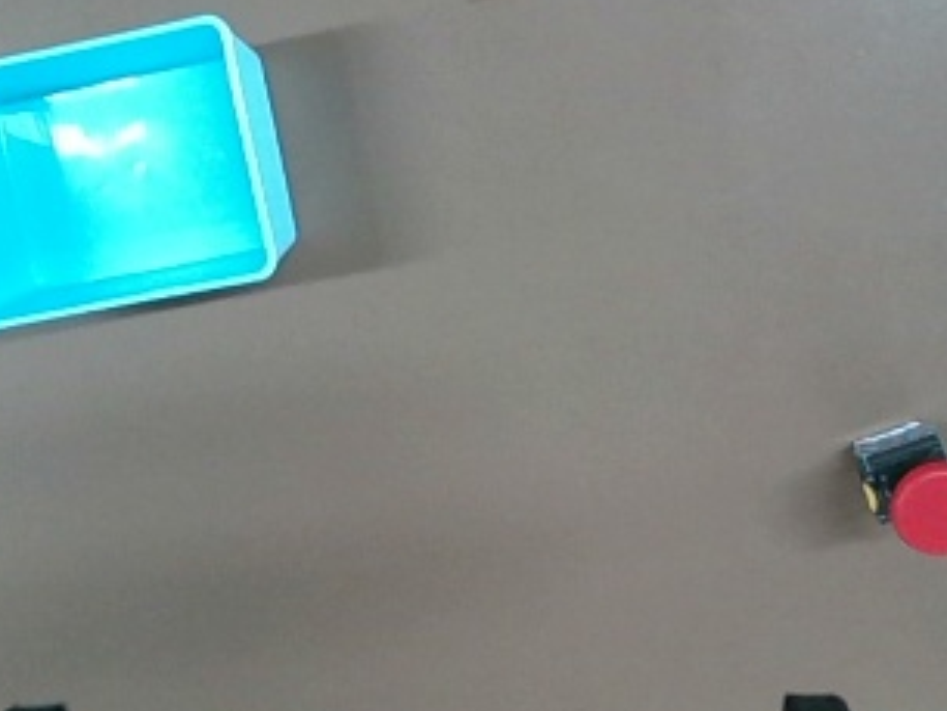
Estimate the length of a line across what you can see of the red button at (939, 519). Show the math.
Actual size ≈ 3.8 cm
Endpoints: (939, 464), (939, 554)
Size in the image = 554 − 464 = 90 px
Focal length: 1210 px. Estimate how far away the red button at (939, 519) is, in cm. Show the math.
Depth = focal length × actual size ÷ size in the image = 1210 × 3.8 ÷ 90 = 51.1 cm
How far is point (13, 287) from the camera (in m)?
0.545
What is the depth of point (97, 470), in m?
0.576
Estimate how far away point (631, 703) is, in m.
0.574
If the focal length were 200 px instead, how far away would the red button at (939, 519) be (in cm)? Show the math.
Depth = focal length × actual size ÷ size in the image = 200 × 3.8 ÷ 90 = 8.4 cm
